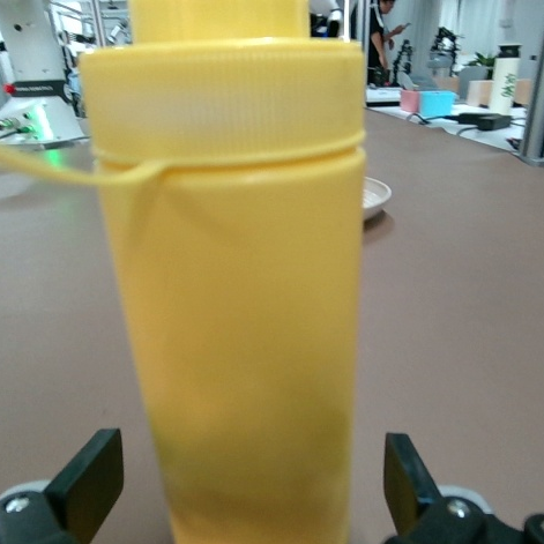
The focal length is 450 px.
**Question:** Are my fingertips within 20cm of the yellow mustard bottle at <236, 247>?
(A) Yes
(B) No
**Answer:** (A)

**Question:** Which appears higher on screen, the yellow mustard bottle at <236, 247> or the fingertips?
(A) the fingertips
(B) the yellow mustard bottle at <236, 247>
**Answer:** (B)

